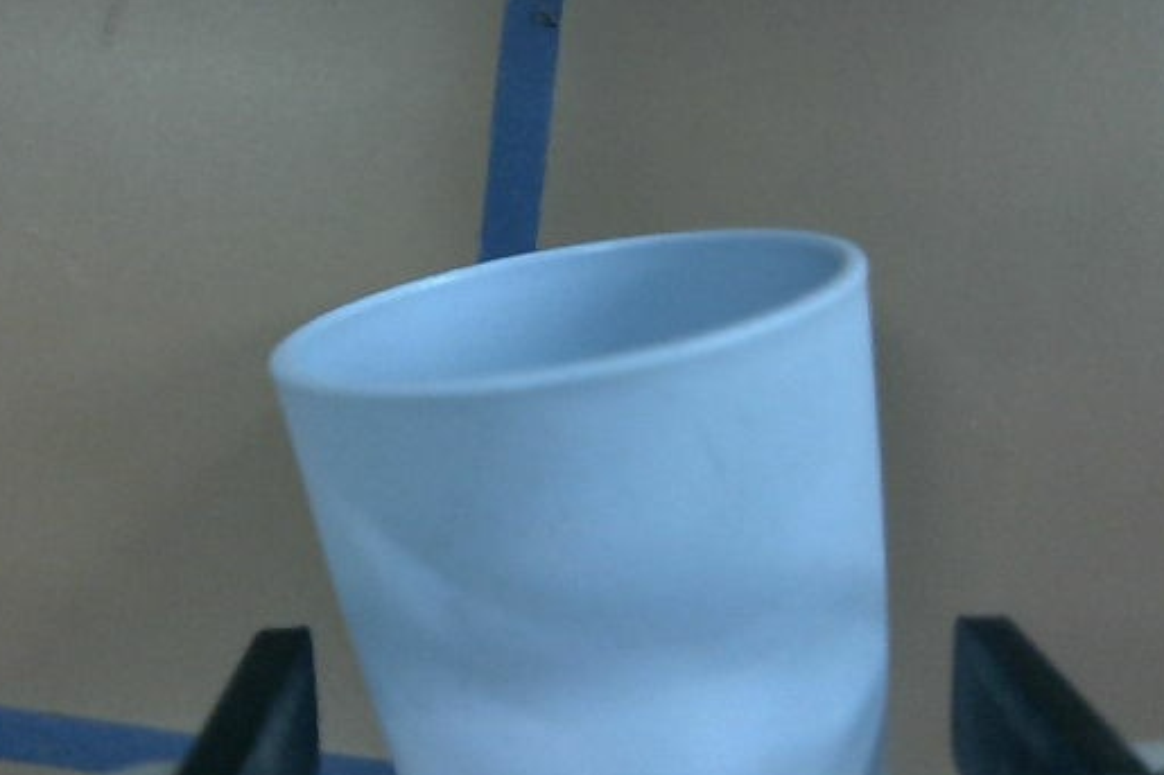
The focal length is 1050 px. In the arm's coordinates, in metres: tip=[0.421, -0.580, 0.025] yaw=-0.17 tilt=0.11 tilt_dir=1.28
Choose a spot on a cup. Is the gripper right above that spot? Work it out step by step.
Cup: pixel (593, 468)
Spot straight below the gripper: (626, 645)
Offset right in the image ~ -0.006 m
Offset up in the image ~ 0.031 m
Image right, in the arm's axes = (cos(yaw), sin(yaw)) = (cos(-0.17), sin(-0.17)) = (0.986, -0.169)
Image up, in the arm's axes = (-sin(yaw), cos(yaw)) = (0.169, 0.986)
Move = offset right * image right + offset up * image up = -0.006 * (0.986, -0.169) + 0.031 * (0.169, 0.986) = (-0.001, 0.032) m
Goal = tip + move = (0.421, -0.580) + (-0.001, 0.032) = (0.420, -0.548) m
Length of the move = sqrt((-0.001)**2 + 0.032**2) = 0.032 m
Lined up (within 0.02 m)? 0.032 >= 0.02, so no
